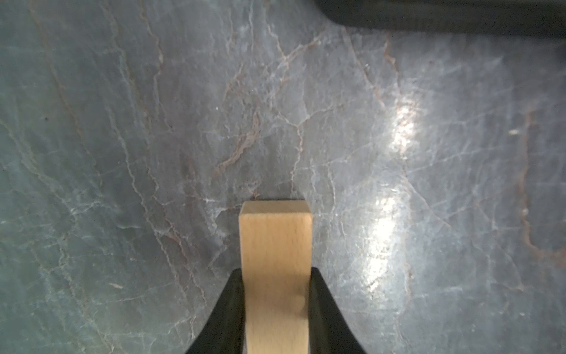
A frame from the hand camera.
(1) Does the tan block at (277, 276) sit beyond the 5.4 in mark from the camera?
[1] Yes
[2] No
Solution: [2] No
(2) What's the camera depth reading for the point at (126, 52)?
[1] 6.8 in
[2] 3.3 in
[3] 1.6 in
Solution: [2] 3.3 in
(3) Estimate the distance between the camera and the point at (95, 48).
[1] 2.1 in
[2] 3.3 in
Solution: [2] 3.3 in
